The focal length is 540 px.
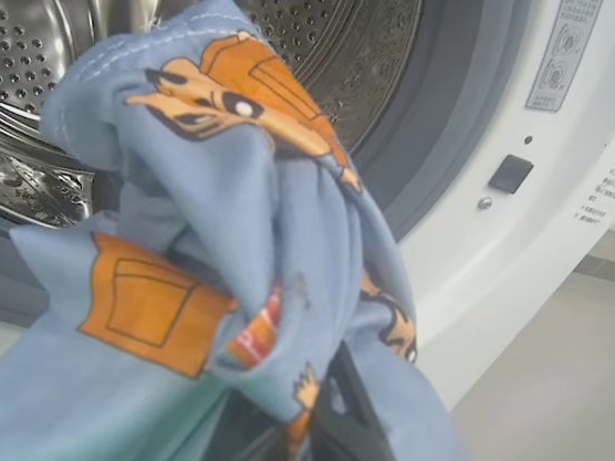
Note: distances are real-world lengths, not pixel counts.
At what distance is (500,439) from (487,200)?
60.4cm

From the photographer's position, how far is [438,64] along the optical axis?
28.0cm

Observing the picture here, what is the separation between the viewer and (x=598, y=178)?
31.3cm

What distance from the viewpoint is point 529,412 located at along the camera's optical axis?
88.0 centimetres

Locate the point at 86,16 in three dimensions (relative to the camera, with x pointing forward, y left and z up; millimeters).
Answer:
(491, 200, 193)

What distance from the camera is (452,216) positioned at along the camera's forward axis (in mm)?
323

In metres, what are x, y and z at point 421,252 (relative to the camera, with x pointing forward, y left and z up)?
(0.334, -0.070, -0.014)

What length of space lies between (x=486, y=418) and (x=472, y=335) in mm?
520

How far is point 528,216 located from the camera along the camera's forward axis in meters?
0.33

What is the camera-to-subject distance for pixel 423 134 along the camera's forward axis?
292 millimetres

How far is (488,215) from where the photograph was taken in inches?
12.99

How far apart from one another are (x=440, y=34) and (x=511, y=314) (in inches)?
7.90

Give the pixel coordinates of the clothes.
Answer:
(223, 226)

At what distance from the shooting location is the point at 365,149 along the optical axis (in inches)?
13.07

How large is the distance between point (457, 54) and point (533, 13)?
3.8 centimetres
